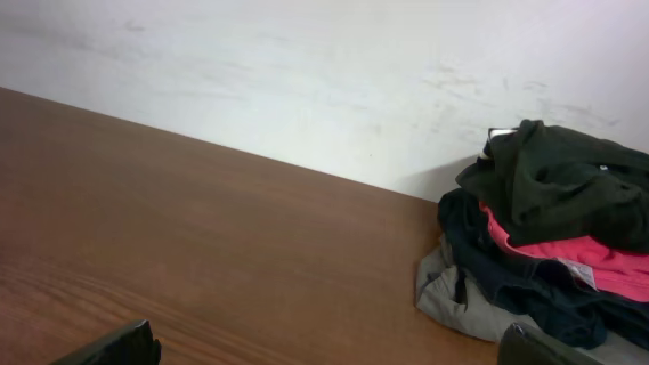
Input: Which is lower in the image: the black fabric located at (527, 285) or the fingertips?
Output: the fingertips
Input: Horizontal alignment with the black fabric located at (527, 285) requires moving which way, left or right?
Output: right
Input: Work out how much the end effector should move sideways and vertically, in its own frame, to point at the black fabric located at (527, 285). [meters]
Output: right 0.18 m, down 0.13 m
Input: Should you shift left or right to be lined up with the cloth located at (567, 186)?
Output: right
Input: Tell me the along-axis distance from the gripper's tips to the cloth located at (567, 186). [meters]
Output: 0.24 m
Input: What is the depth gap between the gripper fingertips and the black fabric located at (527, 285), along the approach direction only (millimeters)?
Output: 199 mm
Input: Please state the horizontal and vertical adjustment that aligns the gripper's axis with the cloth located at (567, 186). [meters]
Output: right 0.22 m, down 0.05 m
